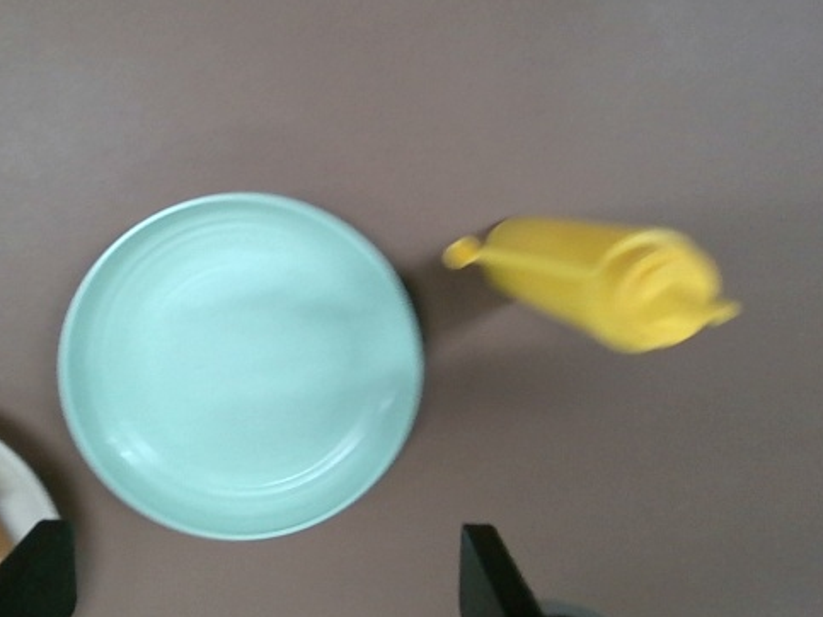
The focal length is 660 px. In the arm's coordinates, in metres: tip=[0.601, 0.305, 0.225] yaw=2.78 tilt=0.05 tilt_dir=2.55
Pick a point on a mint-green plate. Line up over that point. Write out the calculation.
Mint-green plate: at (242, 351)
Spot straight below the gripper: (276, 352)
Offset right in the picture: about -0.019 m
Offset up in the picture: about 0.001 m
Picture right, in the arm's axes = (cos(yaw), sin(yaw)) = (cos(2.78), sin(2.78)) = (-0.935, 0.354)
Picture up, in the arm's axes = (-sin(yaw), cos(yaw)) = (-0.354, -0.935)
Move = offset right * picture right + offset up * picture up = -0.019 * (-0.935, 0.354) + 0.001 * (-0.354, -0.935) = (0.017, -0.008) m
Target = tip + move = (0.601, 0.305) + (0.017, -0.008) = (0.618, 0.297) m
Distance to move = sqrt(0.017^2 + (-0.008)^2) = 0.019 m
Already lined up (within 0.02 m)? 0.019 < 0.02, so yes
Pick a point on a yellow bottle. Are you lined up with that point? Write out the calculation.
Yellow bottle: at (633, 287)
Spot straight below the gripper: (276, 352)
Offset right in the picture: about 0.135 m
Offset up in the picture: about 0.052 m
Picture right, in the arm's axes = (cos(yaw), sin(yaw)) = (cos(2.78), sin(2.78)) = (-0.935, 0.354)
Picture up, in the arm's axes = (-sin(yaw), cos(yaw)) = (-0.354, -0.935)
Move = offset right * picture right + offset up * picture up = 0.135 * (-0.935, 0.354) + 0.052 * (-0.354, -0.935) = (-0.145, -0.001) m
Target = tip + move = (0.601, 0.305) + (-0.145, -0.001) = (0.456, 0.304) m
Distance to move = sqrt((-0.145)^2 + (-0.001)^2) = 0.145 m
Lined up (within 0.02 m)? 0.145 >= 0.02, so no
